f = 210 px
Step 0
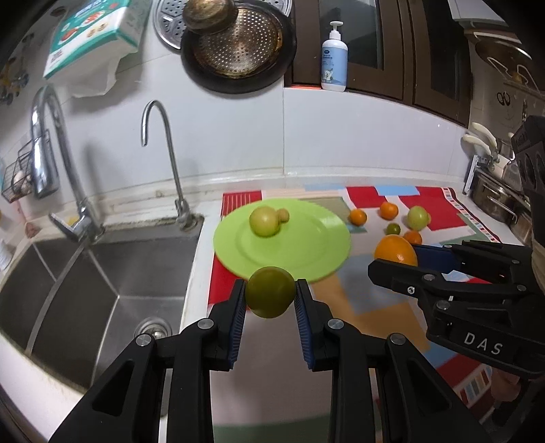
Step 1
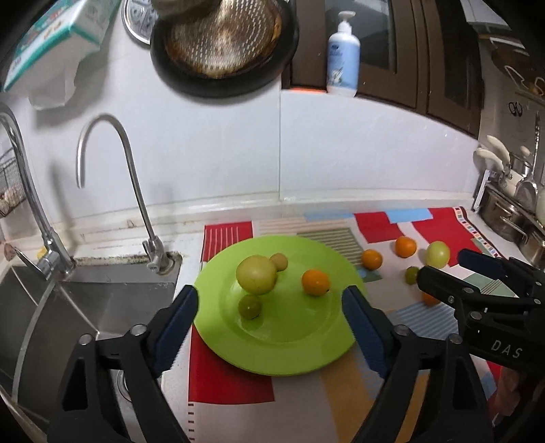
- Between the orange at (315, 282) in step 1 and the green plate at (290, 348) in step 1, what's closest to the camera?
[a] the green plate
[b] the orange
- a
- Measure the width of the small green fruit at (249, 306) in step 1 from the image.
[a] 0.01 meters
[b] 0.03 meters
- b
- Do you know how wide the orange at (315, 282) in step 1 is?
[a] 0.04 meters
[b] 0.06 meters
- a
